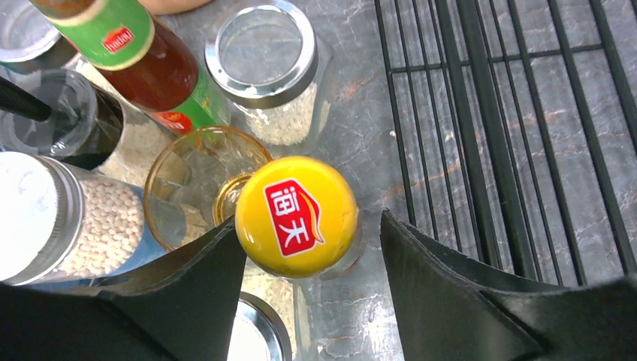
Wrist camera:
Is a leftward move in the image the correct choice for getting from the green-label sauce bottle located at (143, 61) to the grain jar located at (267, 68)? no
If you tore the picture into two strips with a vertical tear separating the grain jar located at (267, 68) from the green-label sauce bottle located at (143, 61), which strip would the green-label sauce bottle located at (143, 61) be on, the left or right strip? left
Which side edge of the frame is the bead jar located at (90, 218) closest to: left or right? left
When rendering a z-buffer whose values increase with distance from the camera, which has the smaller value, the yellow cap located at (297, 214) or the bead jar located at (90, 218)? the yellow cap
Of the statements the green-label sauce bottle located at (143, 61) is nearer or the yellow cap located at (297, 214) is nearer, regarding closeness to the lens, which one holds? the yellow cap is nearer
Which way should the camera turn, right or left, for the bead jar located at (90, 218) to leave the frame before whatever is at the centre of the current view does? right
